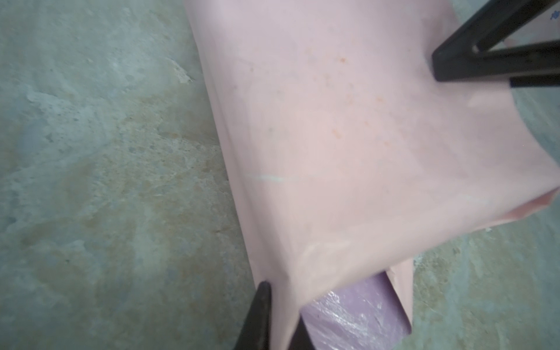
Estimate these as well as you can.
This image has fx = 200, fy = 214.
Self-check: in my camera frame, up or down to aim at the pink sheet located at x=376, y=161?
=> Up.
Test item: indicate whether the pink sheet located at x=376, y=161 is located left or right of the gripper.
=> Right.
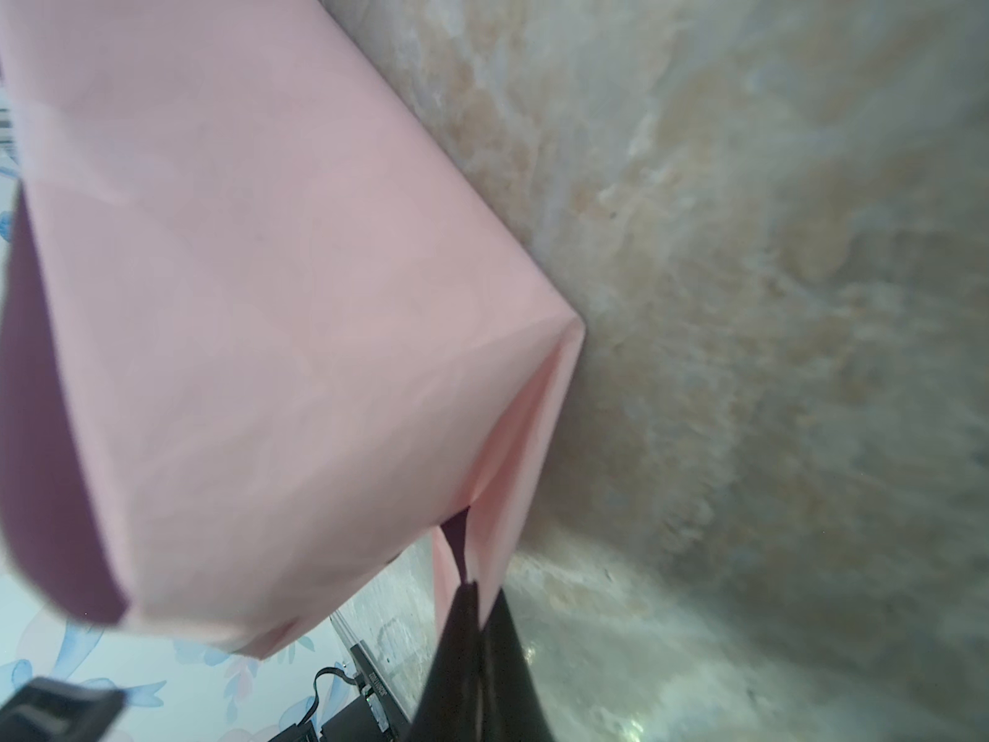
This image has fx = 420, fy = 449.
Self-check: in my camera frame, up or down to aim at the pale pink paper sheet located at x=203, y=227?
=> Up.
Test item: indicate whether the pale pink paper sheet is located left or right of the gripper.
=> Left.
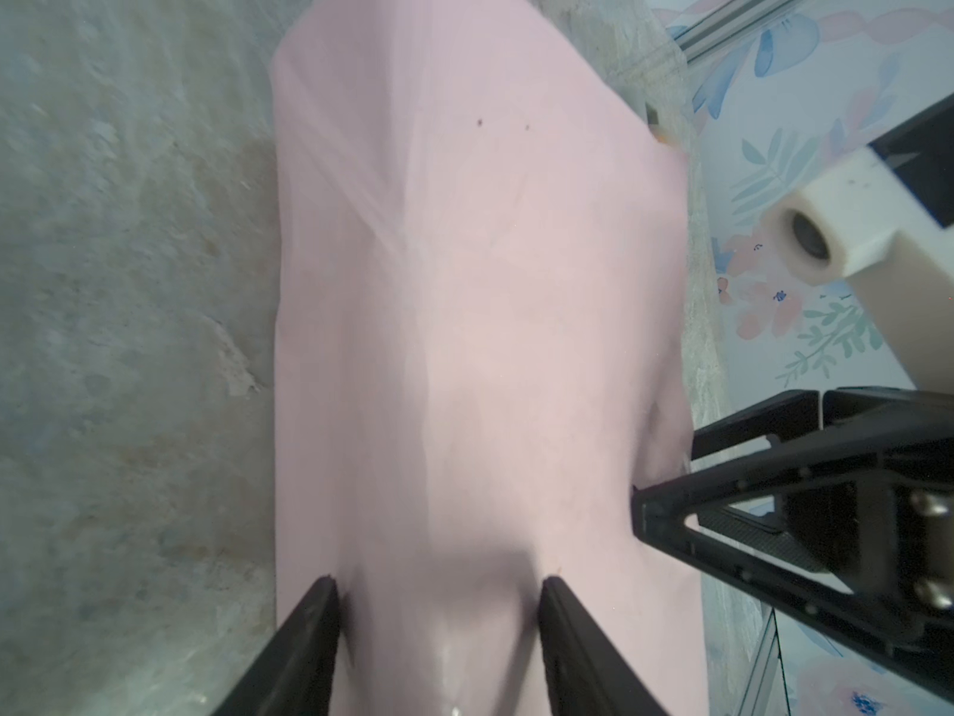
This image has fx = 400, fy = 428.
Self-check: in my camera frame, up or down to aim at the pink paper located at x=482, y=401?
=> Up.
